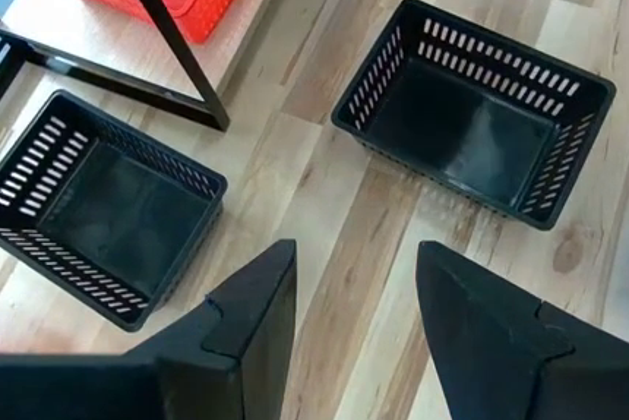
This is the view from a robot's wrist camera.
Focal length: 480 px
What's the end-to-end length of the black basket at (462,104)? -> About 15.8 cm.
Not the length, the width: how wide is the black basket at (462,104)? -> About 11.2 cm.
